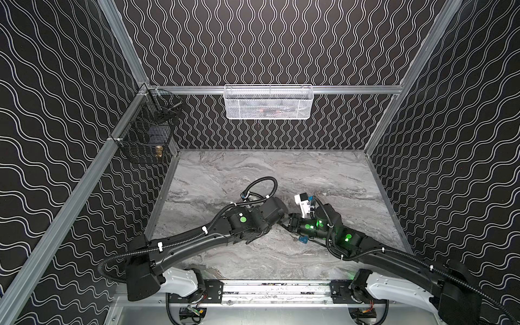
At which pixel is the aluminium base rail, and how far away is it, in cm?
(235, 293), 76.8 cm
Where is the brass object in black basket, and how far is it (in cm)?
(159, 148), 82.8 cm
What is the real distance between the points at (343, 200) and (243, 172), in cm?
53.9
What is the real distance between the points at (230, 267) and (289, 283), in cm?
24.0
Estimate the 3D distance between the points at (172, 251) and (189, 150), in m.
0.908
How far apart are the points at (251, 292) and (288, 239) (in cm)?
25.6
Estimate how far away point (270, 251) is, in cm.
85.5
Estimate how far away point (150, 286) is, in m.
0.422
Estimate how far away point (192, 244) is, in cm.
44.5
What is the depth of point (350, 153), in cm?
120.7
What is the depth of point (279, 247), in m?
0.866
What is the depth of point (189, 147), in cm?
125.2
